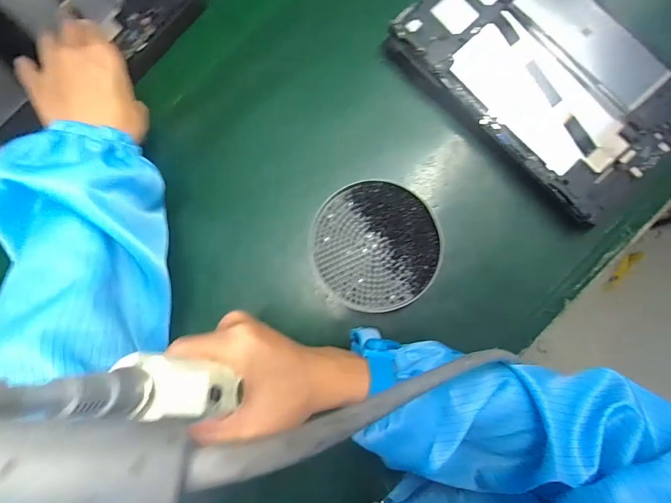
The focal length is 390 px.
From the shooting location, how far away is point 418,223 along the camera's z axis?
344mm

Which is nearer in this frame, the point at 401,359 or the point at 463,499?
the point at 401,359

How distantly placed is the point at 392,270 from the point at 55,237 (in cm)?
25.3

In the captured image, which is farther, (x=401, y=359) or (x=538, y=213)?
(x=538, y=213)

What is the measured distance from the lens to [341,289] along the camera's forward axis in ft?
1.155

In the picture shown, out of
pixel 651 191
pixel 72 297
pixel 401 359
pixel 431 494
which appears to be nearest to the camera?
pixel 72 297

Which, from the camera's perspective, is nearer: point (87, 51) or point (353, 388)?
point (353, 388)

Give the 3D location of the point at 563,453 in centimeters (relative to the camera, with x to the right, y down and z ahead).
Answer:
(15.2, 13.5, 26.3)

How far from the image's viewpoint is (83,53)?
304 mm

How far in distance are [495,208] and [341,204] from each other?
137mm

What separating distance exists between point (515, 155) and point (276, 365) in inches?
10.18

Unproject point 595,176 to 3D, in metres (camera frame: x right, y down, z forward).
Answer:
(0.216, -0.062, 0.327)

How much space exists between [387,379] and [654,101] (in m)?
0.313

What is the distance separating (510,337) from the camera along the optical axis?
346 mm

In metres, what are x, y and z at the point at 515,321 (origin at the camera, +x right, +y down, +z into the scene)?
(0.158, 0.061, 0.345)

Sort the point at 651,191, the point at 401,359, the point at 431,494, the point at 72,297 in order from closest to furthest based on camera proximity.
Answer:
the point at 72,297 < the point at 401,359 < the point at 651,191 < the point at 431,494

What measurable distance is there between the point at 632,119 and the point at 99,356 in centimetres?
44.2

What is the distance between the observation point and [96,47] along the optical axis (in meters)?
0.307

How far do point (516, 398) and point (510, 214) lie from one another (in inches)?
6.02

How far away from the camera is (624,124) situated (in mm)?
328

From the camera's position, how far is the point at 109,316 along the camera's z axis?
0.853 feet

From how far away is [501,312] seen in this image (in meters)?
0.352

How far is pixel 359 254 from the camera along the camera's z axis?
354 millimetres
